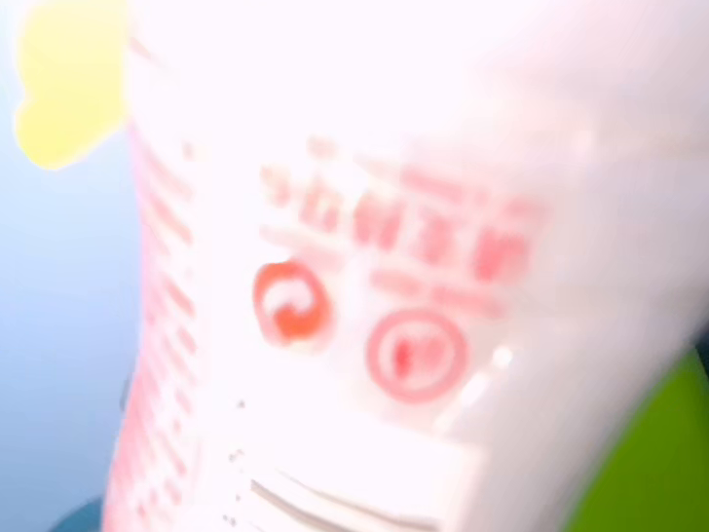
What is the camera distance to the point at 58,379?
771 millimetres

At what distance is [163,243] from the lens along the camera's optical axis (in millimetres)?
59

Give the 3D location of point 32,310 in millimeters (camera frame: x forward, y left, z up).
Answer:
(727, 377, -48)

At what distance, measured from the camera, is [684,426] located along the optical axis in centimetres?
37.6

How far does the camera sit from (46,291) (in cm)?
71.4

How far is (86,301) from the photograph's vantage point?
0.72 meters

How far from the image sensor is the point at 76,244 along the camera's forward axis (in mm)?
684

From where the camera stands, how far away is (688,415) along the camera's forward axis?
374 millimetres

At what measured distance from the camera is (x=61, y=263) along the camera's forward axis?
0.70 meters

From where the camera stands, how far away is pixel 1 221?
2.220ft
